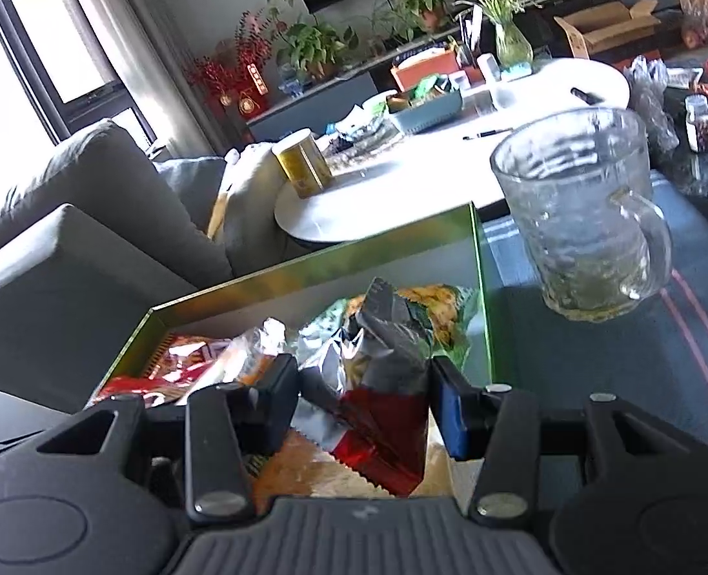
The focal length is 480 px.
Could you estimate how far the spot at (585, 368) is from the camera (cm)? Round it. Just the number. 23
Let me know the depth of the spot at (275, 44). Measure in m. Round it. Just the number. 2.18
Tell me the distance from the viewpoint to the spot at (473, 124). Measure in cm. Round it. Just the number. 86
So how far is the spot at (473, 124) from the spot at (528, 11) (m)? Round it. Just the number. 1.59
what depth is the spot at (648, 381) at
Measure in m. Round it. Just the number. 0.20
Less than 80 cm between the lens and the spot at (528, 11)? no
